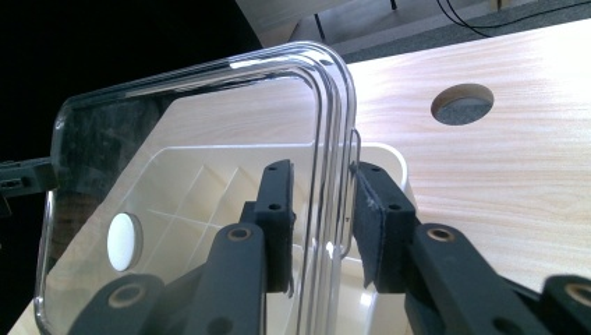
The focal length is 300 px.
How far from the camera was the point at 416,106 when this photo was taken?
291mm

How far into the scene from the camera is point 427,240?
0.224 feet

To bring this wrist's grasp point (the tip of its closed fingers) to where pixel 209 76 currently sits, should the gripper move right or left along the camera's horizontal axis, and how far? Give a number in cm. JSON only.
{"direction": "left", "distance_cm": 5.9}

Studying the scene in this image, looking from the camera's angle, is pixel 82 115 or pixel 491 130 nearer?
pixel 491 130

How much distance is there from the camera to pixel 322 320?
93 mm

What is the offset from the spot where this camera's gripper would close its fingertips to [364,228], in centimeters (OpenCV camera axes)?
(1.1, 1.1, -2.5)

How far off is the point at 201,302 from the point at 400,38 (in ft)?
5.224

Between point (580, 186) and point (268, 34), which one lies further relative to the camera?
point (268, 34)

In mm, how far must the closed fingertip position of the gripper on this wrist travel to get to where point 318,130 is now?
20

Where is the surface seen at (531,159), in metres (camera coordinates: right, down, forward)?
(0.166, -0.005, 0.211)

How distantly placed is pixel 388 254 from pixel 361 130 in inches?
9.73

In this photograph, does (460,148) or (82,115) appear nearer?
(460,148)

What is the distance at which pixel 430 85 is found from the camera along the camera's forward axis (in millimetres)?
297

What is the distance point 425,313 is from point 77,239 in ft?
0.979

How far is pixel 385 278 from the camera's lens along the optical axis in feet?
0.252

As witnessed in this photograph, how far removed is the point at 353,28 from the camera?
1685mm

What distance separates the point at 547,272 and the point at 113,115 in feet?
1.074

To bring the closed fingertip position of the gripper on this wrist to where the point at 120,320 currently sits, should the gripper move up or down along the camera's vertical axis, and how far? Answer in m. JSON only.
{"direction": "down", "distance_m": 0.018}

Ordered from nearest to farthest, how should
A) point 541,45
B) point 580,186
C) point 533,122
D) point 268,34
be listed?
point 580,186, point 533,122, point 541,45, point 268,34

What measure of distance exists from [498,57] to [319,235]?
0.907 ft

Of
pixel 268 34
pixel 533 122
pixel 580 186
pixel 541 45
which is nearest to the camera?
pixel 580 186

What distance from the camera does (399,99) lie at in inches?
12.13

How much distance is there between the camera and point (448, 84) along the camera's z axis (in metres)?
0.287

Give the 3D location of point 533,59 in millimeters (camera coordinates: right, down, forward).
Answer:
(202, -91, 255)

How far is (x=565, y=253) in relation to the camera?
0.572 feet

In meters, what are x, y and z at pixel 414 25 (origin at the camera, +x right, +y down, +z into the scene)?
(0.563, -0.665, 1.418)

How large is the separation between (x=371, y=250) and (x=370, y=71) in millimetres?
315
